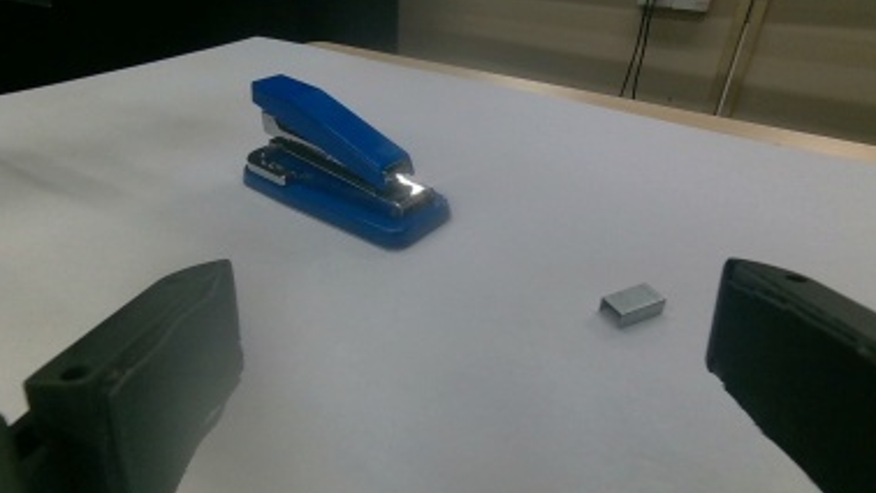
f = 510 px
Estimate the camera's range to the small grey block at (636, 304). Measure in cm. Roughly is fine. 21 cm, roughly.
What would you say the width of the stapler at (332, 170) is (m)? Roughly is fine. My estimate is 0.06 m.
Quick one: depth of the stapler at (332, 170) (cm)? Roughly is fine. Maybe 28 cm.
